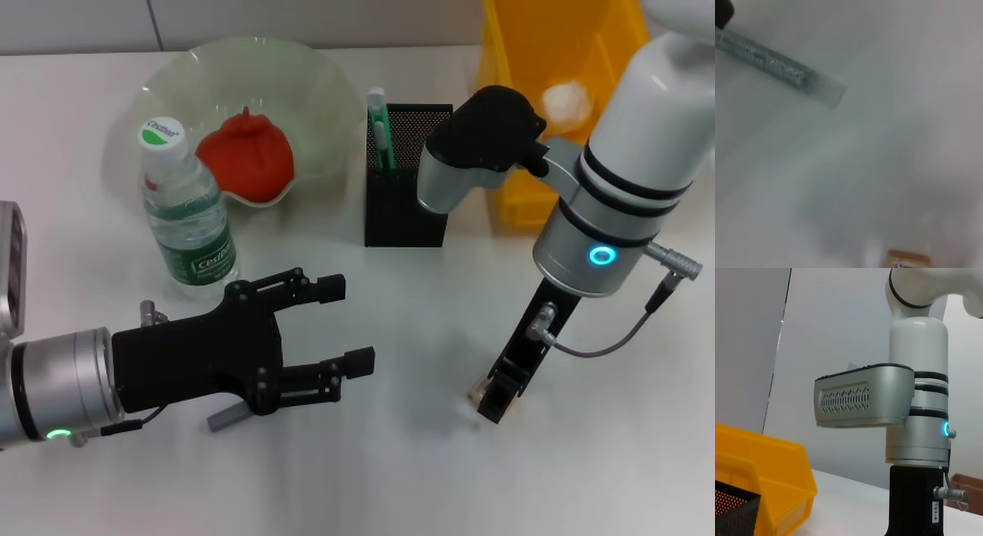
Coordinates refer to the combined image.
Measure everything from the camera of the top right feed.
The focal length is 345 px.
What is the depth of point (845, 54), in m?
0.204
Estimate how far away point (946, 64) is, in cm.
19.1
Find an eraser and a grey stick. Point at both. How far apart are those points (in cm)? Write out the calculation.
Eraser: pixel (907, 259), depth ≈ 18.4 cm
Grey stick: pixel (754, 54), depth ≈ 20.6 cm
Offset in the image plane ≈ 14.2 cm
Depth offset = 20.6 − 18.4 = 2.2 cm
Straight-line distance = √(offset in the image plane² + depth offset²) = √(14.2² + 2.2²) = 14.4 cm
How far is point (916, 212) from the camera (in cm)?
19.1
